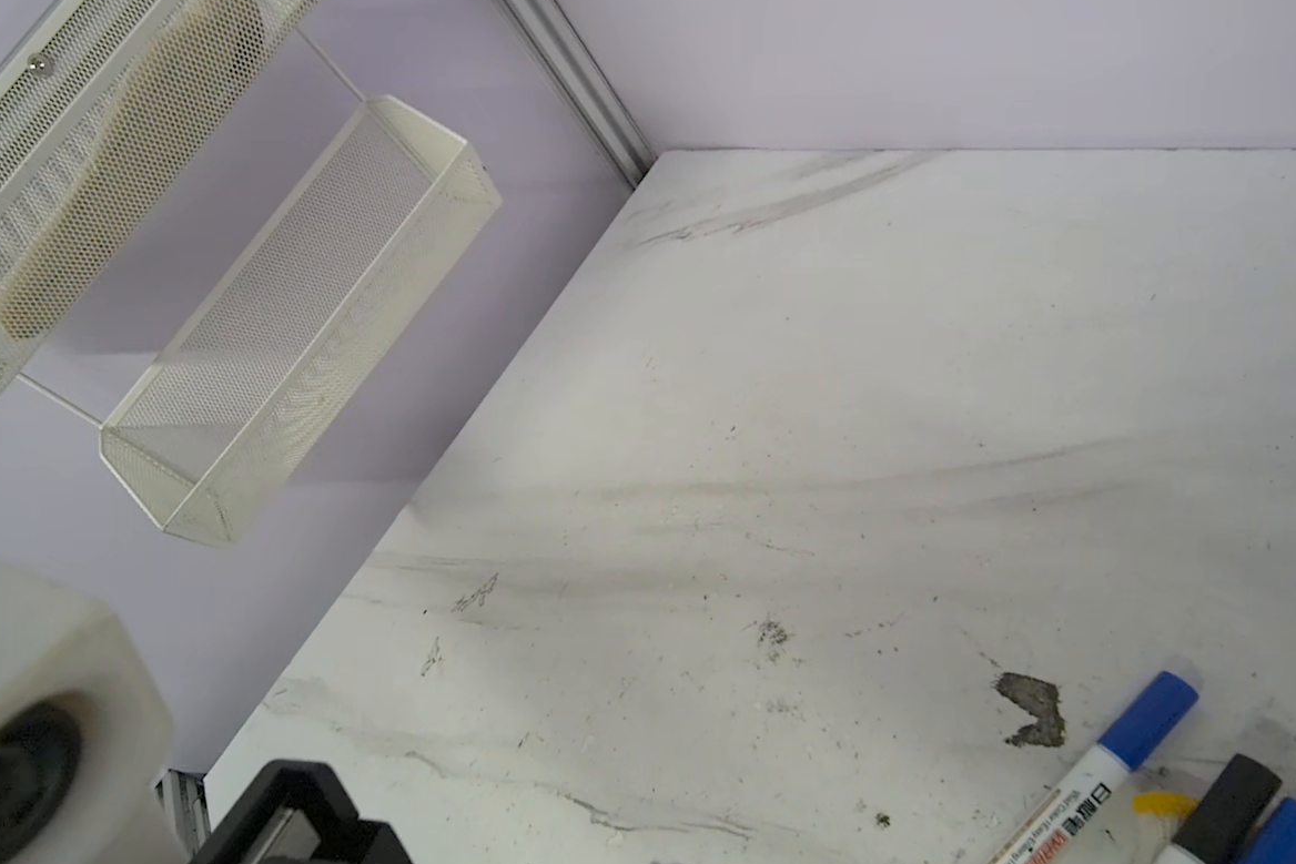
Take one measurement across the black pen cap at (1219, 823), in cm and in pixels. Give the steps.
True size ≈ 3.4 cm
Edges: (1196, 857), (1262, 765)
Size in pixels = √((1262 − 1196)² + (857 − 765)²) = 113 px
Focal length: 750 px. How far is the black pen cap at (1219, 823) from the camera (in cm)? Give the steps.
Depth = focal length × true size ÷ size in pixels = 750 × 3.4 ÷ 113 = 22.6 cm
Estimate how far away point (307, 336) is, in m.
0.602
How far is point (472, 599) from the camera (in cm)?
56.2
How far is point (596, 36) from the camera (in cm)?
65.5
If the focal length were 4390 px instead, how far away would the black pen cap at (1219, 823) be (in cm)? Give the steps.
Depth = focal length × true size ÷ size in pixels = 4390 × 3.4 ÷ 113 = 132.1 cm
